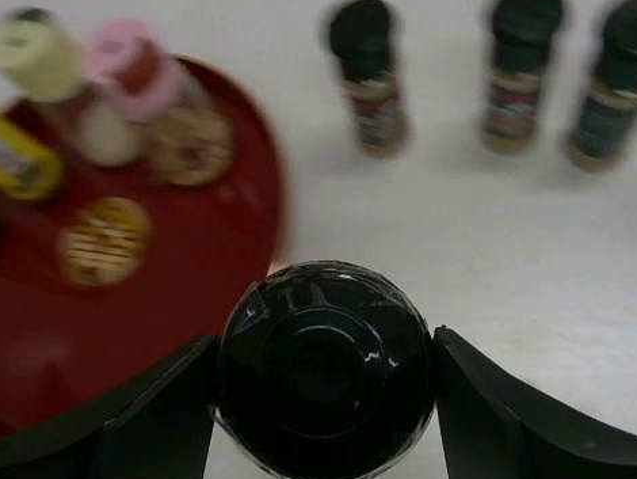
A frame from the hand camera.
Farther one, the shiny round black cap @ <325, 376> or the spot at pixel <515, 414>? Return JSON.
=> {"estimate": "shiny round black cap @ <325, 376>"}
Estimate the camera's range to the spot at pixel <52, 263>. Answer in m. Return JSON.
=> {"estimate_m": 0.402}
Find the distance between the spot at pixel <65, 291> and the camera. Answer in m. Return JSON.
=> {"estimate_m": 0.389}
